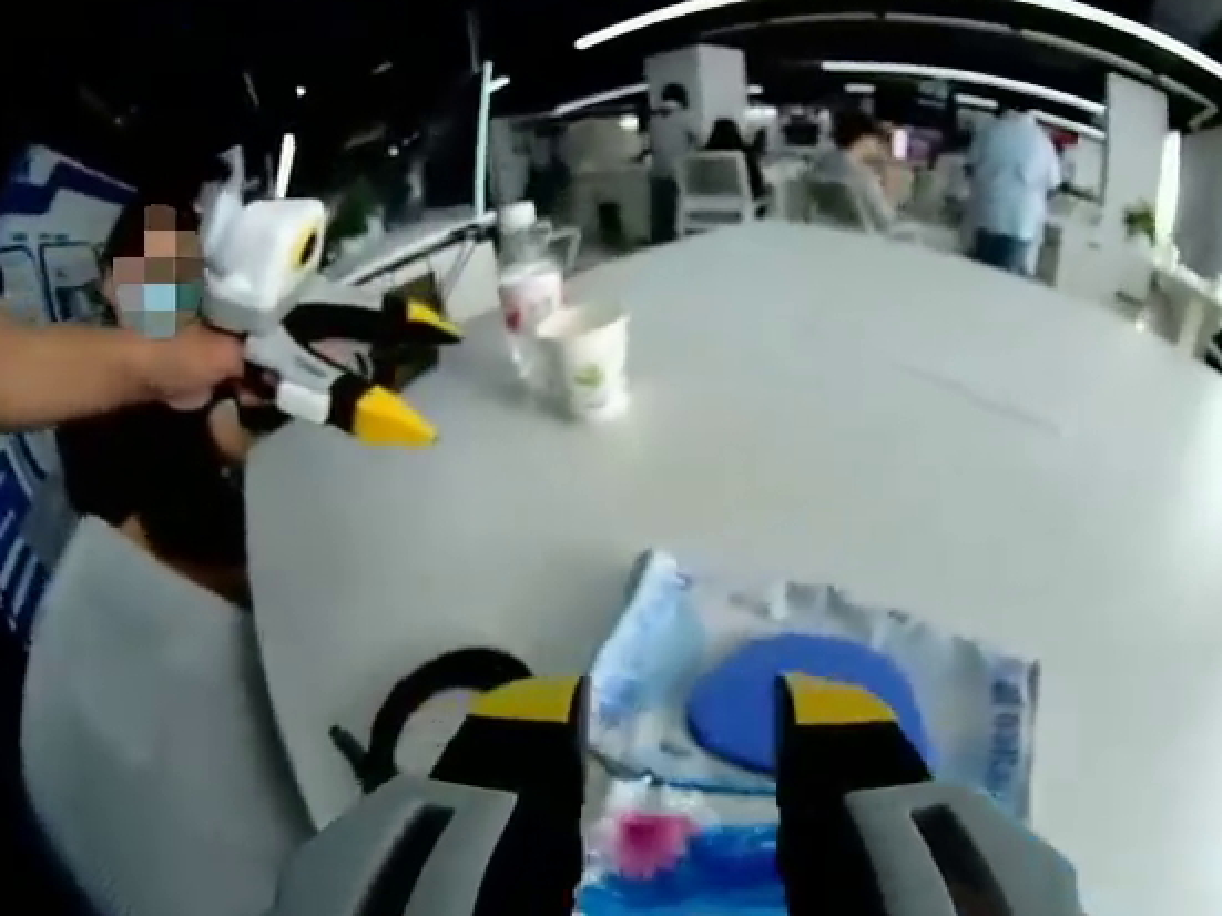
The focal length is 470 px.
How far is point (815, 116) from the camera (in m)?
2.653
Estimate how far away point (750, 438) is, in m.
0.351
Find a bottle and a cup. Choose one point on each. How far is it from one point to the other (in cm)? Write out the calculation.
Bottle: at (531, 276), depth ≈ 36.1 cm
Cup: at (579, 340), depth ≈ 33.4 cm
Gap across the image ≈ 8.5 cm
Depth gap = 36.1 − 33.4 = 2.7 cm
Distance = √(gap across the image² + depth gap²) = √(8.5² + 2.7²) = 8.9 cm
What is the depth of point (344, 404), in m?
0.209
